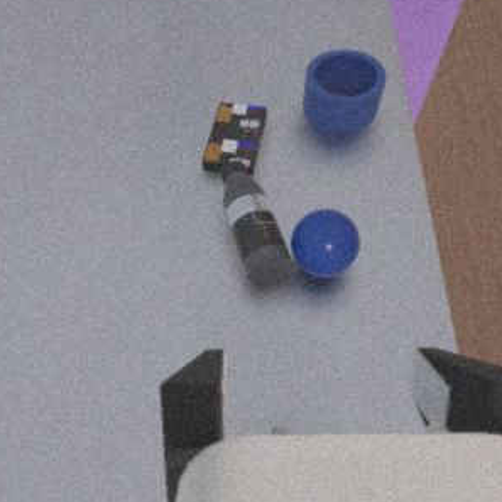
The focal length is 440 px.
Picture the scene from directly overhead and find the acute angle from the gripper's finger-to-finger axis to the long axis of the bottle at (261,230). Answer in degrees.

74°

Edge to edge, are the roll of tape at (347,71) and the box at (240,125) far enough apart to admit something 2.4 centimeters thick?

yes

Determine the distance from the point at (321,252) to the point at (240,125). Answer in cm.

22.2 centimeters

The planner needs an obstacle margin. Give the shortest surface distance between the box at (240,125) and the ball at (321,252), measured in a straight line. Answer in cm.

10.2 centimeters

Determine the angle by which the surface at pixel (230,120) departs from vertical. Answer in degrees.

90°

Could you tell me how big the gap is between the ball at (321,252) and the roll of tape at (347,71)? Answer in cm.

15.2 centimeters

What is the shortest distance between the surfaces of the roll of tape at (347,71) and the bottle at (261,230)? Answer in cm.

12.3 centimeters

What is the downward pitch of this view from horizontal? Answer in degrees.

59°

